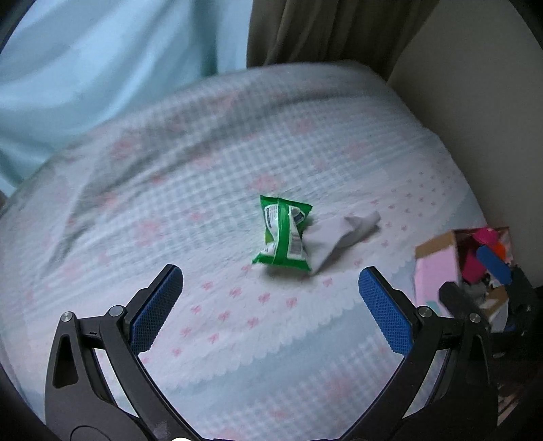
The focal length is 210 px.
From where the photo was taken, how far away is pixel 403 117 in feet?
1.410

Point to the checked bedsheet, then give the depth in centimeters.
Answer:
(210, 189), 32.2 centimeters

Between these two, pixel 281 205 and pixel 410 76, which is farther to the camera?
pixel 410 76

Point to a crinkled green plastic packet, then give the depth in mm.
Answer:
(284, 233), 267 mm

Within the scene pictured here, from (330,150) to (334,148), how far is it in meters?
0.010

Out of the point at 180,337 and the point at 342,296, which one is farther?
the point at 342,296

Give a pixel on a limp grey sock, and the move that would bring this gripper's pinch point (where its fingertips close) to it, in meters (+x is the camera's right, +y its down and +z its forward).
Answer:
(339,233), offset (0.096, -0.004, 0.154)

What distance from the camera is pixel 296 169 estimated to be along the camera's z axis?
34.7 cm

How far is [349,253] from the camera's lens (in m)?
0.307

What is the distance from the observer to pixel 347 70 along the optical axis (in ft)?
1.455

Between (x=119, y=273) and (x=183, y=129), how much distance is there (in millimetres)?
270

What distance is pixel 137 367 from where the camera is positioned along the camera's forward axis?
38 mm

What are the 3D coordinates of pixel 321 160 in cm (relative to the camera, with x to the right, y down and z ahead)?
(9.0, -9.3, 36.1)

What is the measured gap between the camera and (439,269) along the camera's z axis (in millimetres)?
250

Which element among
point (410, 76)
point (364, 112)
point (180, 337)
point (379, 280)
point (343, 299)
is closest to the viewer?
point (379, 280)

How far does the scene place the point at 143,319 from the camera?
0.205 feet

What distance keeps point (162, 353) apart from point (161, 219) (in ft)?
0.682

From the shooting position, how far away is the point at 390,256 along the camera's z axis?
30.1 cm

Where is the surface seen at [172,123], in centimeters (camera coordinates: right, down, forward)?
(-18.0, -16.1, 32.4)

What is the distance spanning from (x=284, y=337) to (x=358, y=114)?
1.516ft
